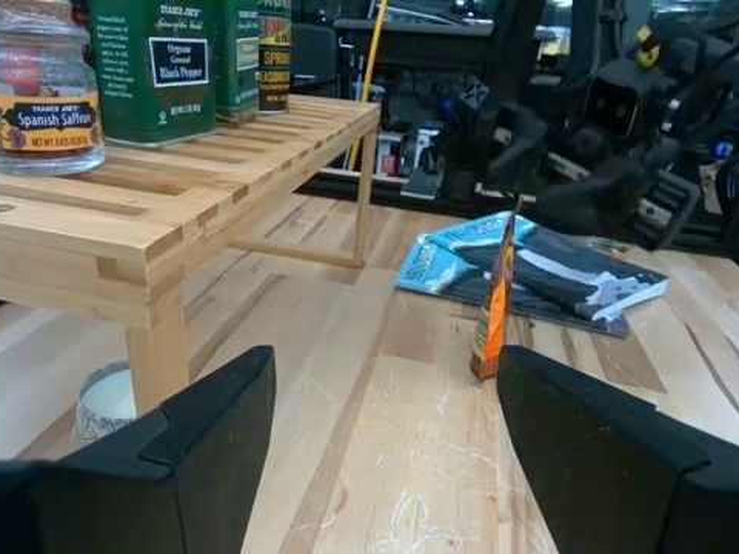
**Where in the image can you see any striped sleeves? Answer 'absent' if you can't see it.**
absent

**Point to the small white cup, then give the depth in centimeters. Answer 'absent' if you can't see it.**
(108, 400), 28.4 cm

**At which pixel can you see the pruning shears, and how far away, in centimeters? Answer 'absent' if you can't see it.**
absent

